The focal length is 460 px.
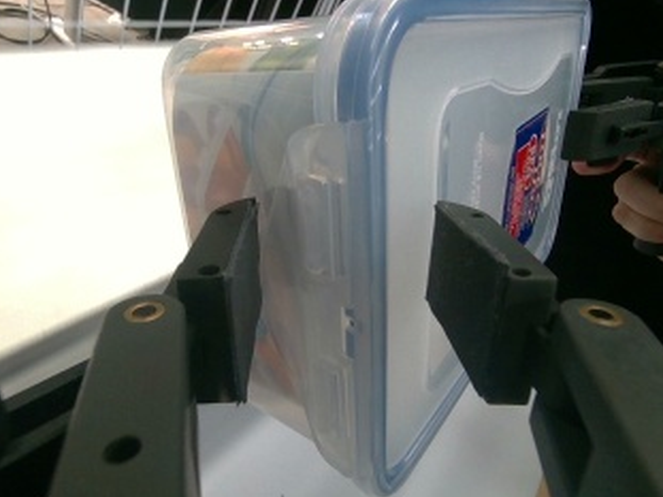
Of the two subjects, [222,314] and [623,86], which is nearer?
[222,314]

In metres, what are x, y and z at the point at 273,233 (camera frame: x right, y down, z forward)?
(-0.016, -0.004, 0.129)

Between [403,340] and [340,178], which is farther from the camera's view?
[403,340]

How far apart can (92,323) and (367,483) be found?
10.86 inches

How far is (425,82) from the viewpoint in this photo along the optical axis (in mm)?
117

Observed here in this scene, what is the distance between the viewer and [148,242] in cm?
41.9

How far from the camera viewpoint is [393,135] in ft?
0.348

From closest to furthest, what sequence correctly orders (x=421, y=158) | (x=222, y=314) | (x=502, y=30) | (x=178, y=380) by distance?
(x=178, y=380) → (x=222, y=314) → (x=421, y=158) → (x=502, y=30)

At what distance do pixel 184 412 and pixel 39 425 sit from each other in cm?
2.8

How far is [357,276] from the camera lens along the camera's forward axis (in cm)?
11.4

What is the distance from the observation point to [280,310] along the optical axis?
14.1cm

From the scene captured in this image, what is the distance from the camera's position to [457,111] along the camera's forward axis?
0.146 meters

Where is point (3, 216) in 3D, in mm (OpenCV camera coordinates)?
(-280, -27, 380)

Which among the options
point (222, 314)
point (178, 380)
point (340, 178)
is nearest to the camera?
point (178, 380)

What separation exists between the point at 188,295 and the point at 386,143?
5.4 centimetres

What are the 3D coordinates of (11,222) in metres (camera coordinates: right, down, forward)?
(-0.271, -0.022, 0.378)

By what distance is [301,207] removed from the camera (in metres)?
0.117

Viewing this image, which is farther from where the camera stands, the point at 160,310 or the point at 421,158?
the point at 421,158

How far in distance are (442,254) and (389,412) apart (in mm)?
62

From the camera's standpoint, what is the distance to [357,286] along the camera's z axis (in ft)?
0.379

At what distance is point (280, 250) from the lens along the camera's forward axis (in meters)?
0.130

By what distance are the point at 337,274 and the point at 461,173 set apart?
7.3 cm

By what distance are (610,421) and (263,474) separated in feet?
1.061
